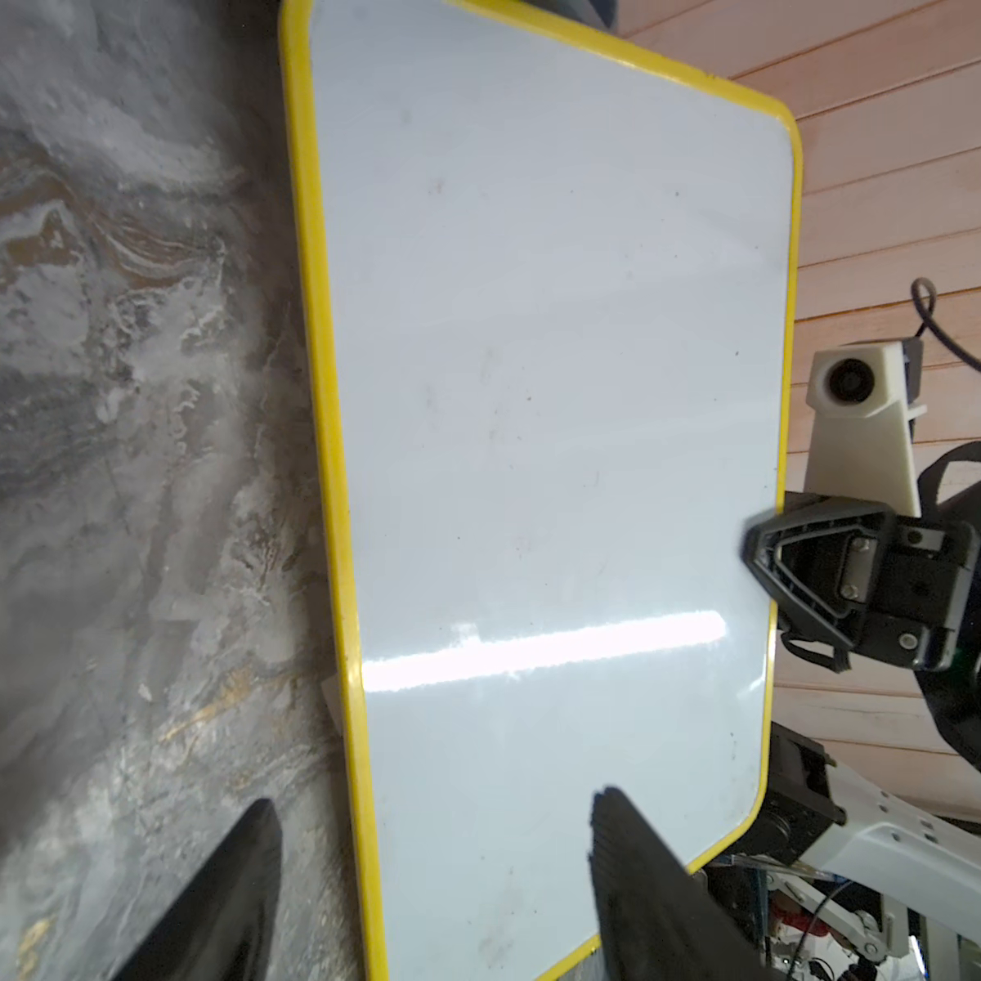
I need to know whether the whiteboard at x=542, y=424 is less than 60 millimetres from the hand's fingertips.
No
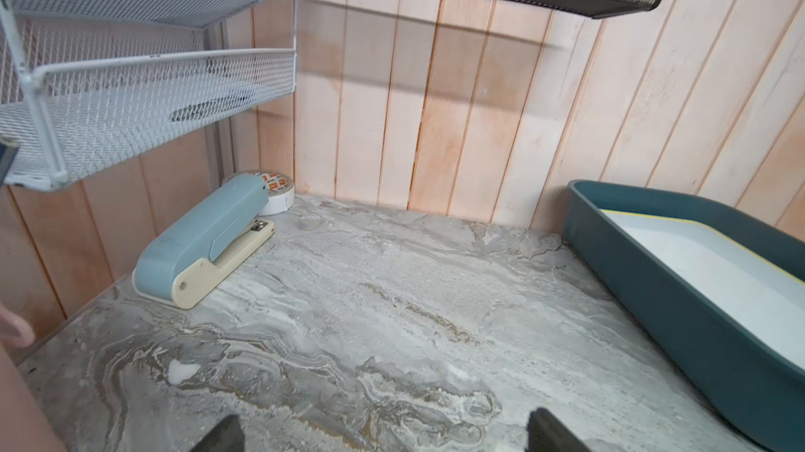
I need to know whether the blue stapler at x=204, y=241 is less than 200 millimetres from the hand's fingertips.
No
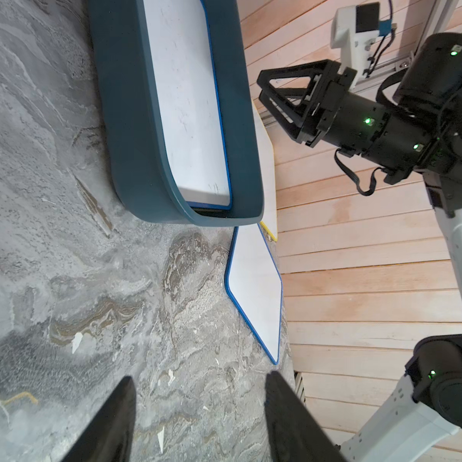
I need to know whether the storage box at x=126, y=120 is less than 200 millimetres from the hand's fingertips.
Yes
